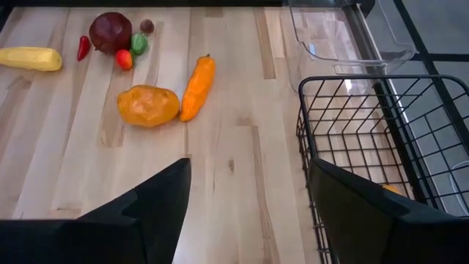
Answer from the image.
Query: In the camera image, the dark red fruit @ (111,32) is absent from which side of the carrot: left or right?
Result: Right
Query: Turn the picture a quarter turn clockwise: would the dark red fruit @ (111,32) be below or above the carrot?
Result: Above
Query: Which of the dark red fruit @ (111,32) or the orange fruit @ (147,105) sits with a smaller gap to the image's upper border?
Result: The dark red fruit
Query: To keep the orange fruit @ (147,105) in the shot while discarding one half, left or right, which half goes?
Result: Right
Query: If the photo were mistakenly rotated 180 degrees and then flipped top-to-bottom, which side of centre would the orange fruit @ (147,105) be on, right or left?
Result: Right
